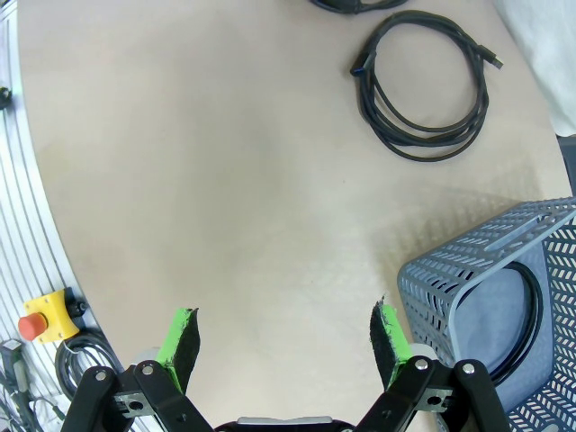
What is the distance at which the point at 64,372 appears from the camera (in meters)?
0.42

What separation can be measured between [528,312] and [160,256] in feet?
1.43

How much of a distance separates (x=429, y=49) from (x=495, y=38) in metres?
0.11

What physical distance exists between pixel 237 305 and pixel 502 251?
0.24 m

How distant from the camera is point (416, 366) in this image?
0.289 feet

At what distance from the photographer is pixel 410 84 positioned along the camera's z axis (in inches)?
11.82

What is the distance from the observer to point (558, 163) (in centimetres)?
31.3

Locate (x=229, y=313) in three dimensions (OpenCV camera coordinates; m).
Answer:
(-0.057, 0.089, 0.305)

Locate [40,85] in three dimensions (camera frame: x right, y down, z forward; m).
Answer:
(-0.295, -0.164, 0.281)

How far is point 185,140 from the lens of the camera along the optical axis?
294 millimetres

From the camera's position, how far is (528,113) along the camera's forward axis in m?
0.31

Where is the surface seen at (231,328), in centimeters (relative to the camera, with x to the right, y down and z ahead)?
(-5.6, 10.5, 30.6)

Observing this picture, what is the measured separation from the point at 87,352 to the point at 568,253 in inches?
26.97

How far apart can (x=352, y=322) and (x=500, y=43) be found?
1.257 ft

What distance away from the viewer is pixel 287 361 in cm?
31.1

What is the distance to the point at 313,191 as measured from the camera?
30.2cm

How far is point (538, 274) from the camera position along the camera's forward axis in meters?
0.32

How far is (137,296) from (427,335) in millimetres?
277

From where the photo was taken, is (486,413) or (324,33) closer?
(486,413)
